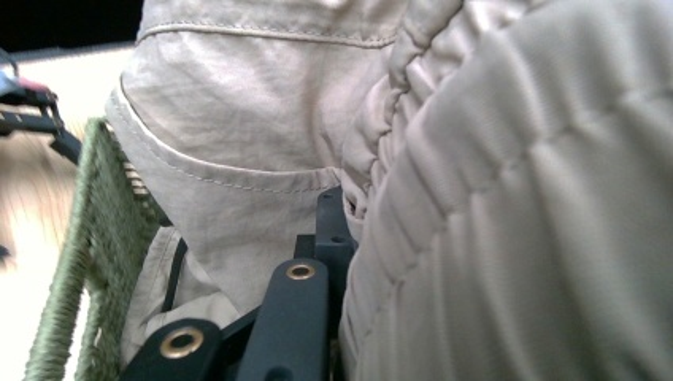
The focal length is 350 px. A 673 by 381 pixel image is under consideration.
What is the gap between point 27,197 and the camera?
280mm

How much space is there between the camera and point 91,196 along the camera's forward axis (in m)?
0.181

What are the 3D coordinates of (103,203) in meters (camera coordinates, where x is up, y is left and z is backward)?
(-0.008, 0.134, -0.198)

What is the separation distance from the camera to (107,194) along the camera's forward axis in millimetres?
205

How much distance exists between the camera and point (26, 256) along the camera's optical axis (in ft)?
0.828

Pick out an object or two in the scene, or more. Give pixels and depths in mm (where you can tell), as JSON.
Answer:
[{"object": "garment", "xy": [508, 197]}, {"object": "basket wall", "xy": [75, 269], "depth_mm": 156}]

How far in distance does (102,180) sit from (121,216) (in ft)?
0.113

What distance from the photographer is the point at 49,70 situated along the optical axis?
1.198 ft

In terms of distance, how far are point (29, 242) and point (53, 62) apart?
0.226m

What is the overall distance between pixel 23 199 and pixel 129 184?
11.4cm

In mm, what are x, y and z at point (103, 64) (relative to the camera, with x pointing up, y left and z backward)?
(143, 263, -388)

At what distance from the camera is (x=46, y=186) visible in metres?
0.290

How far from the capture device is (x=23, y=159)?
0.985ft

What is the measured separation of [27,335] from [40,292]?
0.095 ft

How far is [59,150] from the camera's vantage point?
28.9 cm
